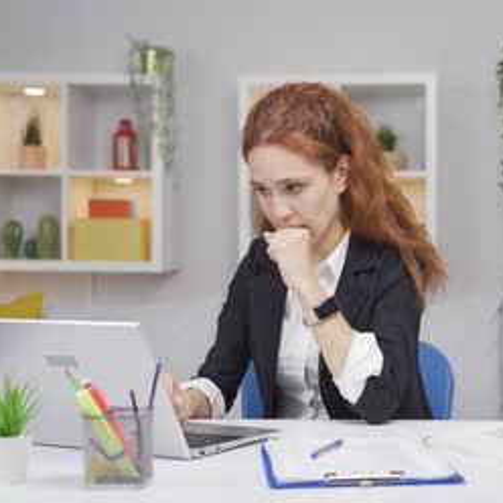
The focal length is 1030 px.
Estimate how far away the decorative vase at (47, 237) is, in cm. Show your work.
Endpoints: (47, 214), (47, 259)
Real size ~ 19.0 cm
Size in pixels = 259 - 214 = 45 px
Distance from the camera = focal length * real size / size in pixels = 1030 * 19.0 / 45 = 434.9 cm
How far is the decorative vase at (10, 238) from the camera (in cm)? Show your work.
Endpoints: (11, 217), (11, 259)
Real size ~ 17.3 cm
Size in pixels = 259 - 217 = 42 px
Distance from the camera = focal length * real size / size in pixels = 1030 * 17.3 / 42 = 424.3 cm
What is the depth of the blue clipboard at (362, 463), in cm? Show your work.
Endpoints: (264, 471), (458, 472)
Real size ~ 24.6 cm
Size in pixels = sqrt((458 - 264)**2 + (472 - 471)**2) = 194 px
Distance from the camera = focal length * real size / size in pixels = 1030 * 24.6 / 194 = 130.6 cm
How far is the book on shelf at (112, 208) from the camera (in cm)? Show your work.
Endpoints: (87, 208), (133, 208)
Real size ~ 19.2 cm
Size in pixels = 133 - 87 = 46 px
Distance from the camera = focal length * real size / size in pixels = 1030 * 19.2 / 46 = 429.9 cm
